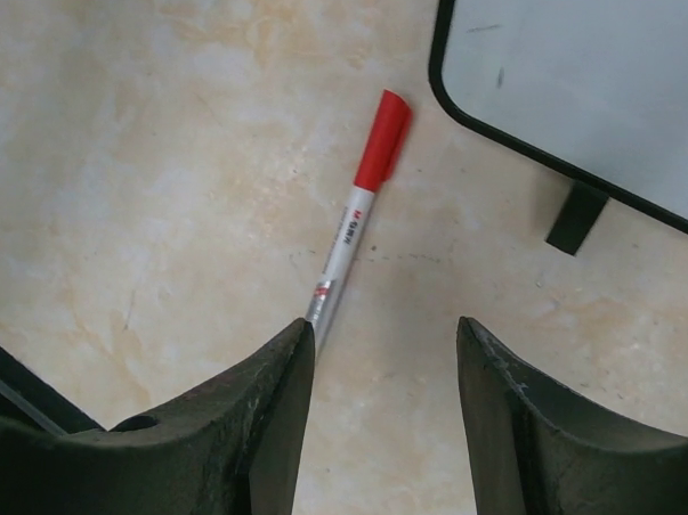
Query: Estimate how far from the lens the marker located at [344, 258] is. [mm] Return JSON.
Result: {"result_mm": 215}
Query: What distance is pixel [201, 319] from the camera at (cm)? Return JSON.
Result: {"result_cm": 24.2}
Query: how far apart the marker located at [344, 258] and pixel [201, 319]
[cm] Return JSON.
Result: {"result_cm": 7.8}
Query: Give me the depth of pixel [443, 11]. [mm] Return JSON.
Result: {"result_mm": 155}
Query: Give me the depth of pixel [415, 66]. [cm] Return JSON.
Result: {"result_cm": 21.0}
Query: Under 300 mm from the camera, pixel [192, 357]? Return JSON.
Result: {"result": true}
